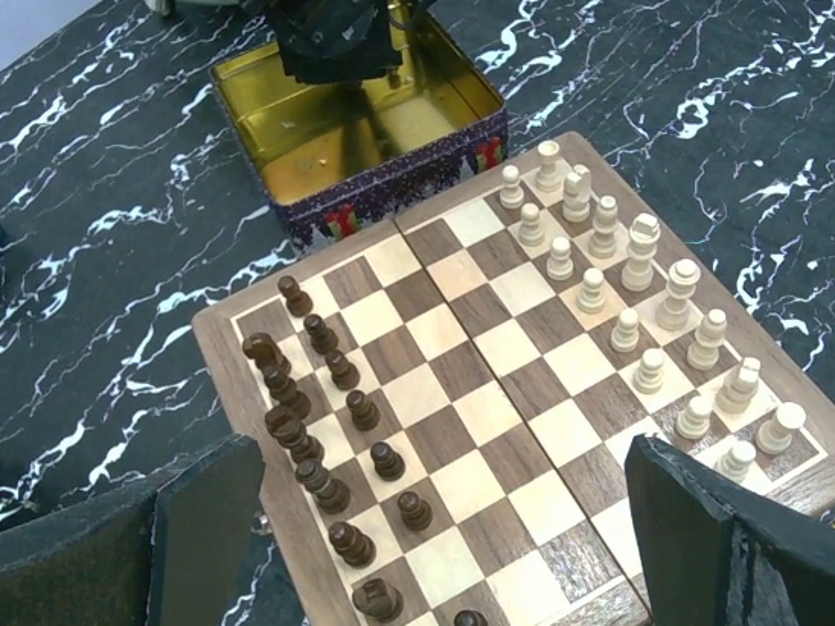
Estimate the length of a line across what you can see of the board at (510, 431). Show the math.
True span: about 28.2 cm
Opposite edges: (282, 546), (747, 313)
Span in the image = sqrt((747 - 282)^2 + (546 - 313)^2) = 520 px
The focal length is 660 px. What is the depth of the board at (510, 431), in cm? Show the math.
Distance = focal length * true span / span in the image = 660 * 28.2 / 520 = 35.8 cm
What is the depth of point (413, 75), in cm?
52.8
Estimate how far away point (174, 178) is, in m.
0.512
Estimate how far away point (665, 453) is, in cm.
12.7
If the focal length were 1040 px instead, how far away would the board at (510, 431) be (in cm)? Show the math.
Distance = focal length * true span / span in the image = 1040 * 28.2 / 520 = 56.4 cm
